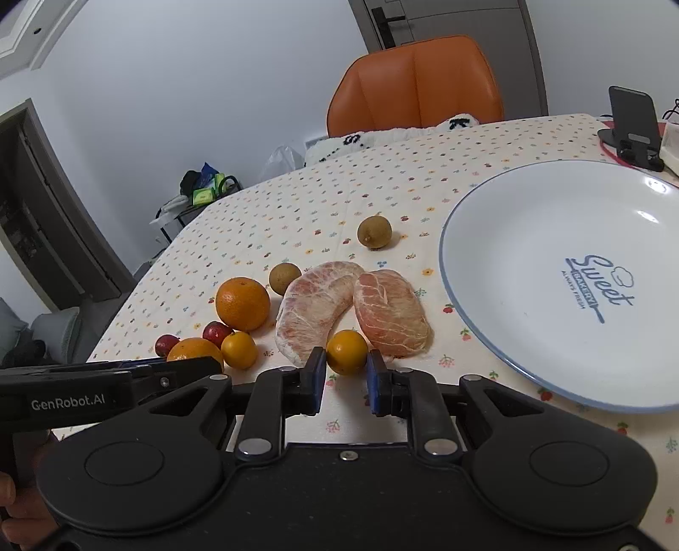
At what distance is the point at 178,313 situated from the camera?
295 mm

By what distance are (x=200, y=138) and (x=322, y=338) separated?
1.967 meters

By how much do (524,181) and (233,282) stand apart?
0.231 m

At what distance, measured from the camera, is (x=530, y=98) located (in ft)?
4.236

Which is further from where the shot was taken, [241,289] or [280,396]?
[241,289]

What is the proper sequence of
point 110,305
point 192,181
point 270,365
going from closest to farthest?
point 270,365 < point 192,181 < point 110,305

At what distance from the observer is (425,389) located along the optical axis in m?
0.085

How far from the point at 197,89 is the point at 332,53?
0.829 meters

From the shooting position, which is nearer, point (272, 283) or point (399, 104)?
point (272, 283)

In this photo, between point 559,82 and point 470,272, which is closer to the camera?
point 470,272

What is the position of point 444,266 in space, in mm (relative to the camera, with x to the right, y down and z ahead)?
(48, -7, 157)

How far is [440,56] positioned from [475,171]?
0.514 meters

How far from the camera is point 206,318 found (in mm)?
271

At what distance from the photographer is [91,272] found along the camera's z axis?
7.393 ft

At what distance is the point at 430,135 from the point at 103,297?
10.844ft

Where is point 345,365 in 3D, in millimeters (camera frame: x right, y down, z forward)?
(-2, 43, 157)

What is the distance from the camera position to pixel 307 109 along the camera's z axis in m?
1.538

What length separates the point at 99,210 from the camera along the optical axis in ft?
6.841

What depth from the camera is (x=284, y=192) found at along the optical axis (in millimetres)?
455

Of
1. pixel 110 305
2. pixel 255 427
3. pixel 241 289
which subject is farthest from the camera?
pixel 110 305

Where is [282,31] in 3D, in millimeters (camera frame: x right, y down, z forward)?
(-347, -1297, 1244)

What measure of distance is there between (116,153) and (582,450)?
2.654m

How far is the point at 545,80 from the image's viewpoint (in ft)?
3.842
